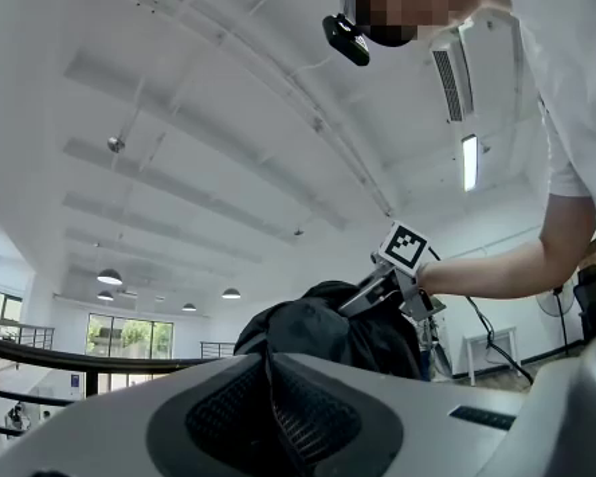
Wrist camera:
Can you tell how far point (x=427, y=222) is from the camera?
392cm

I'd like the distance from the camera to point (x=90, y=301).
434cm

Which is closer to where the photo was taken from, point (x=388, y=144) or point (x=426, y=108)?
point (x=426, y=108)

If I'm looking through this camera, how far away is point (x=266, y=294)?
579cm

How distant is point (x=90, y=301) from point (x=106, y=251)?
229cm

i need the depth for point (x=106, y=251)
407cm

the depth at point (x=78, y=280)?
417cm

